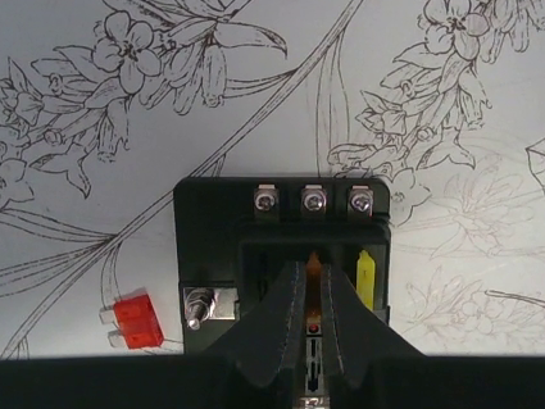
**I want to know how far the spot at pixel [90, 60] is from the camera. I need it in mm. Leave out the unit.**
162

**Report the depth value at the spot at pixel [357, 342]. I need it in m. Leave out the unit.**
0.08

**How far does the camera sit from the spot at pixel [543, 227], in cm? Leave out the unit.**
17

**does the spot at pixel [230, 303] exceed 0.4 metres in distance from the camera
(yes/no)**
No.

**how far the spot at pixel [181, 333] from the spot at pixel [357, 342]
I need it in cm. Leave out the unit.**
11

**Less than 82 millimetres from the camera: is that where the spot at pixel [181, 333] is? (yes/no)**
No.

